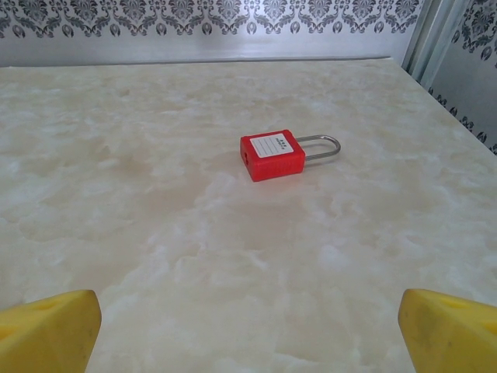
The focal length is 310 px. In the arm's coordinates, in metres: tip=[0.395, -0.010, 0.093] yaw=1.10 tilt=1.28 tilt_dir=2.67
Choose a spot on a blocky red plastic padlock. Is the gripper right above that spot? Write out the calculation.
Blocky red plastic padlock: at (273, 155)
Spot straight below the gripper: below the image
Error right in the image: about 0.021 m
Error up in the image: about 0.157 m
Image right, in the arm's axes = (cos(yaw), sin(yaw)) = (cos(1.10), sin(1.10)) = (0.454, 0.891)
Image up, in the arm's axes = (-sin(yaw), cos(yaw)) = (-0.891, 0.454)
Move = error right * image right + error up * image up = 0.021 * (0.454, 0.891) + 0.157 * (-0.891, 0.454) = (-0.130, 0.090) m
Target = tip + move = (0.395, -0.010) + (-0.130, 0.090) = (0.265, 0.080) m
Length of the move = sqrt((-0.130)^2 + 0.090^2) = 0.158 m
Lined up (within 0.02 m)? 0.158 >= 0.02, so no
